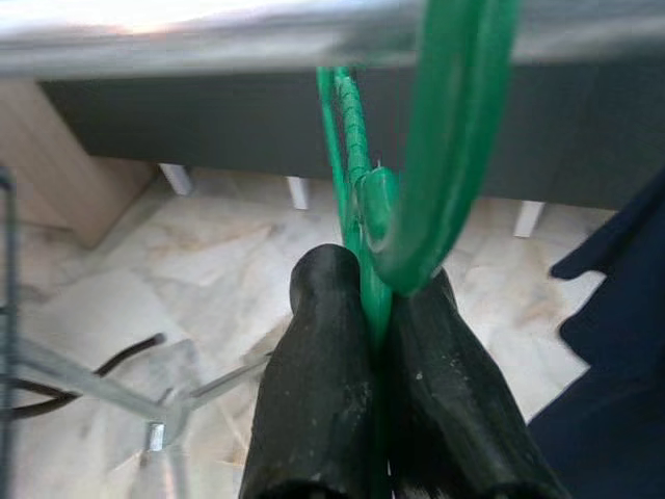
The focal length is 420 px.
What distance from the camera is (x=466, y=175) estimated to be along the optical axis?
0.07 m

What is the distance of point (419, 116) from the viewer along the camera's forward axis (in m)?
0.07

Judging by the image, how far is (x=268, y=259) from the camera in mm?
1092

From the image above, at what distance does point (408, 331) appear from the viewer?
0.07 metres

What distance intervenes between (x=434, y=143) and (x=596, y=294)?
373 millimetres

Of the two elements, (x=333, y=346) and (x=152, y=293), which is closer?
(x=333, y=346)

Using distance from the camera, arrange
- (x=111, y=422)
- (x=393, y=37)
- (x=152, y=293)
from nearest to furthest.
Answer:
1. (x=393, y=37)
2. (x=111, y=422)
3. (x=152, y=293)

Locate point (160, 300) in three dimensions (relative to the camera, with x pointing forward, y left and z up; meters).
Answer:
(1.057, 0.432, -0.120)

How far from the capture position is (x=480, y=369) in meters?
0.06

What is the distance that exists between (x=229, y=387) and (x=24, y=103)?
81.6 cm

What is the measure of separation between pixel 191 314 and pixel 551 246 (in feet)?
2.92

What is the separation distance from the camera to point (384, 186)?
0.08 meters

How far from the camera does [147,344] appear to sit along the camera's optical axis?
37.27 inches

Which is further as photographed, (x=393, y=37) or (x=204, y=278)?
(x=204, y=278)

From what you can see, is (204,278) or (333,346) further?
(204,278)

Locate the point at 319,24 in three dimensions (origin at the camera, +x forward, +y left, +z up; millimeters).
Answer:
(83, 3, 45)

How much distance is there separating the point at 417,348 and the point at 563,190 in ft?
2.90

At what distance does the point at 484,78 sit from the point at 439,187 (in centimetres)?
1.8

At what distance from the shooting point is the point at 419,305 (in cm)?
7.1

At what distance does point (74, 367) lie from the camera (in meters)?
0.46

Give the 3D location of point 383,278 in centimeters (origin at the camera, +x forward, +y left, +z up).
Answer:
(7.5, -0.9, -0.4)

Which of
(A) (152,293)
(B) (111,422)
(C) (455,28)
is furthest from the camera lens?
(A) (152,293)
